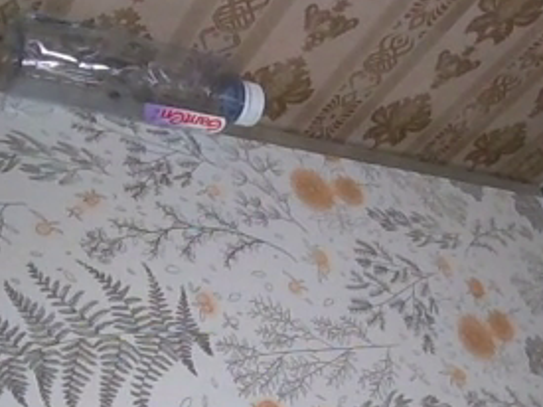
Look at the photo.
What distance is the point at (158,358) from the camera at? Round it.
Answer: 0.44 meters
Which is closer: the point at (522,313), the point at (79,319)?
Answer: The point at (79,319)
Need the farther of the point at (307,214) and the point at (500,259) from the camera.
Answer: The point at (500,259)
how far between the point at (522,313) and the point at (79,319)
Round it.
Answer: 0.42 meters
What is the true 3D distance from the point at (514,350) to the point at (307,214)? Round it.
Answer: 0.22 meters
Roughly how far is the point at (500,259) from the point at (490,372) in the actual scene? Round it.
Answer: 0.14 meters
What is the depth value of the point at (514,350)? Round it.
Answer: 0.64 meters
